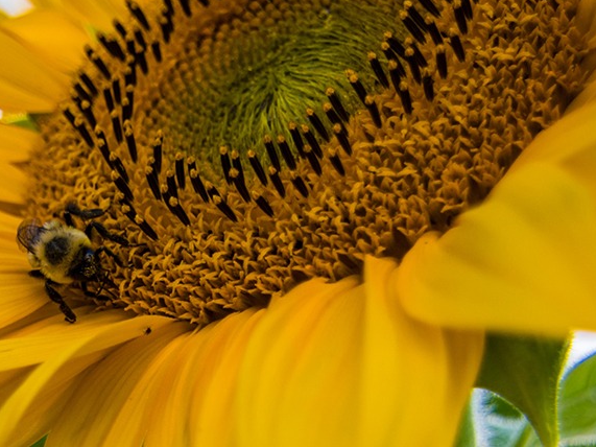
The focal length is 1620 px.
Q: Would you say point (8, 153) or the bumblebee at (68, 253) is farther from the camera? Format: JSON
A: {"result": "point (8, 153)"}
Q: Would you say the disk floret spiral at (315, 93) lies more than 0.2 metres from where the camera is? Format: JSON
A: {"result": true}
